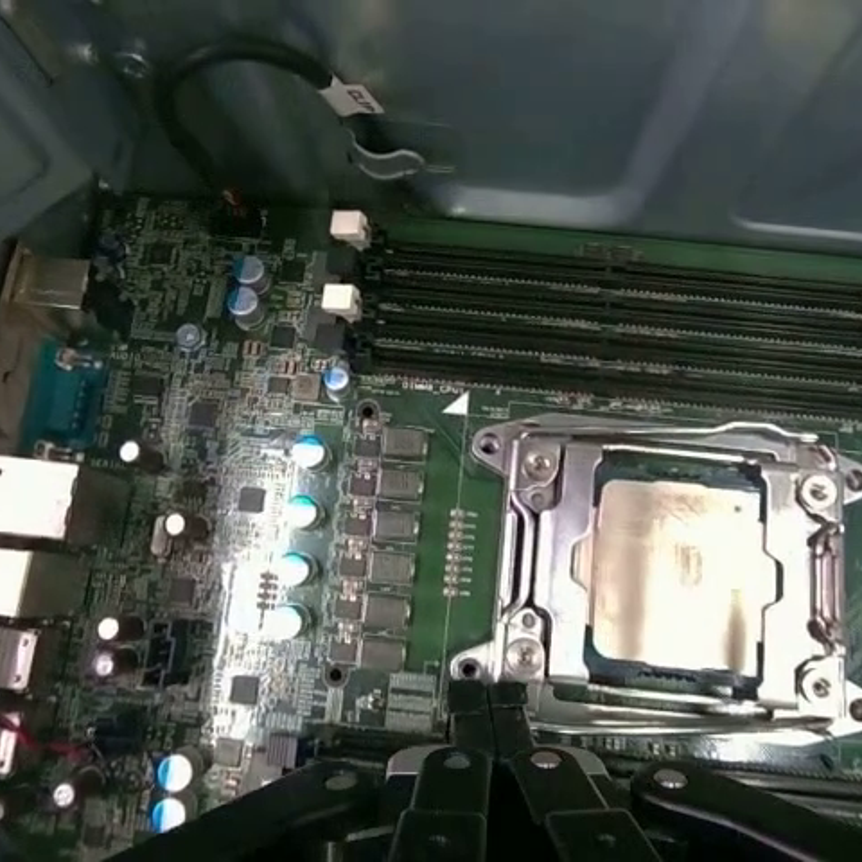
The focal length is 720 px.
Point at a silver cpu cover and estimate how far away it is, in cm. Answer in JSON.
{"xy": [668, 600], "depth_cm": 16.8}
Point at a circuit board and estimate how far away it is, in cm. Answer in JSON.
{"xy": [225, 403], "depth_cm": 18.6}
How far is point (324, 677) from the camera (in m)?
0.17
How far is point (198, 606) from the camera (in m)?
0.17
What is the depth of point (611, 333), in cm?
18.7
